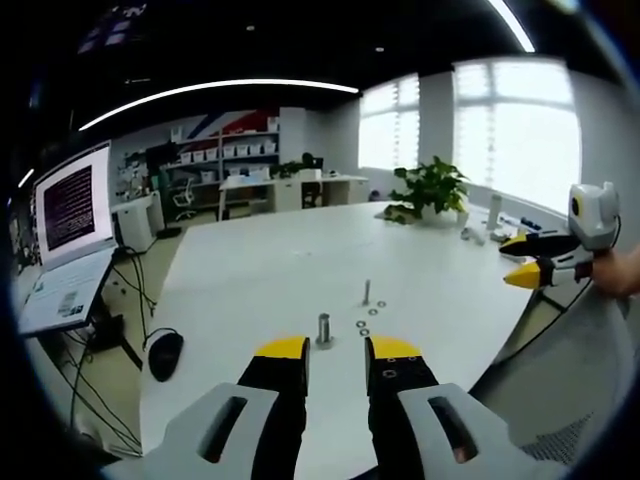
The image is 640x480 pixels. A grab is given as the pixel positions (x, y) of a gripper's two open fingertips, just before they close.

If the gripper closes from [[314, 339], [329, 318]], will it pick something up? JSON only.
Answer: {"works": true}

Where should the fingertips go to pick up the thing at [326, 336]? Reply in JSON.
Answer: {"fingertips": [[313, 329], [335, 329]]}

